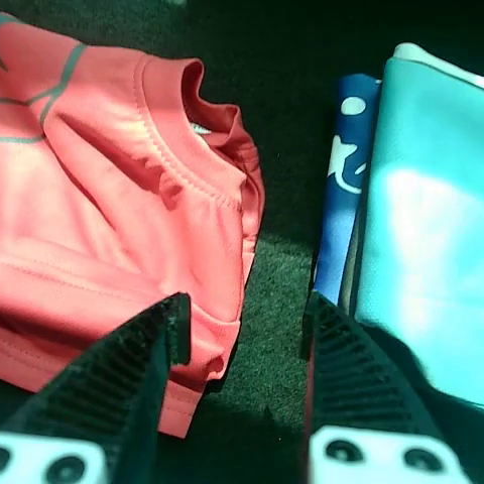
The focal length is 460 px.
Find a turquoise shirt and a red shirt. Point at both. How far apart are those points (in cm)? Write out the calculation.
Turquoise shirt: pixel (452, 223), depth ~ 18.6 cm
Red shirt: pixel (39, 202), depth ~ 22.3 cm
Difference across the image ~ 18.0 cm
Depth difference = 22.3 - 18.6 = 3.7 cm
Total distance = sqrt(difference across the image**2 + depth difference**2) = sqrt(18.0**2 + 3.7**2) = 18.4 cm
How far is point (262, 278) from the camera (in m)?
0.250
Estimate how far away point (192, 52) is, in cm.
25.0
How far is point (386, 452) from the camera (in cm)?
7.4
